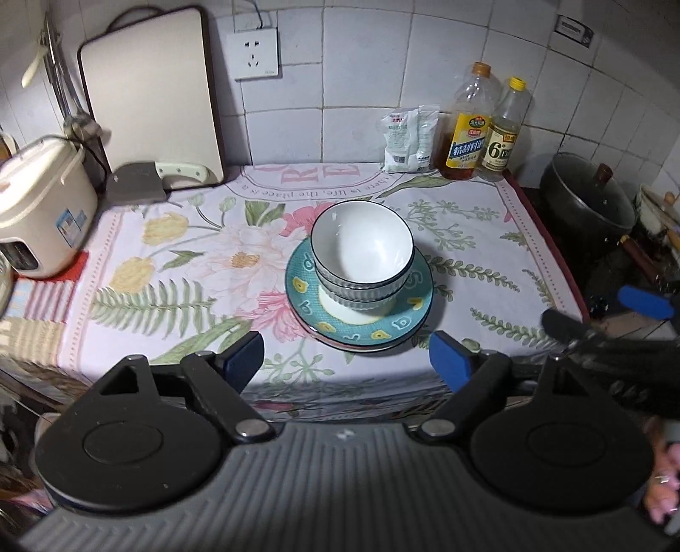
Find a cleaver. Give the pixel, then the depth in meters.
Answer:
[140, 182], 0.531 meters

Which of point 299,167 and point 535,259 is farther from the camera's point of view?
point 299,167

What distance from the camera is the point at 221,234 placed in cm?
51.7

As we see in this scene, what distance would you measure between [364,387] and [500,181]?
0.542 metres

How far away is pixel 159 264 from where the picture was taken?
472 millimetres

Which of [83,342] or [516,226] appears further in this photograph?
[516,226]

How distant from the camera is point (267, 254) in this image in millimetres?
495

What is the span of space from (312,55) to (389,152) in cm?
24.1

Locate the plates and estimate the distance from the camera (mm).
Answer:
(365,327), 401 mm

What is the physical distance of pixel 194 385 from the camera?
78 millimetres

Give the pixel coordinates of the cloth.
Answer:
(467, 237)

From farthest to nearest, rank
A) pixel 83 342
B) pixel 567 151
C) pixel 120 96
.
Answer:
pixel 567 151
pixel 120 96
pixel 83 342

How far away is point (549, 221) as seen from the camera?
1.896 ft

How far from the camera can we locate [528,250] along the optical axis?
0.528 metres

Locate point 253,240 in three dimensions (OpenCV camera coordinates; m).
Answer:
(-0.149, -0.038, 0.512)

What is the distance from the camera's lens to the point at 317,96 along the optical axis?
0.532 meters

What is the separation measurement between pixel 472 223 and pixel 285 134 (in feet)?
1.320

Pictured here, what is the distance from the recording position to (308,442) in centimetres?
5.7

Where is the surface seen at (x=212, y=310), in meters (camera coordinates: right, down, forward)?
(-0.188, 0.068, 0.430)

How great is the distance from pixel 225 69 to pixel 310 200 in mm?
295
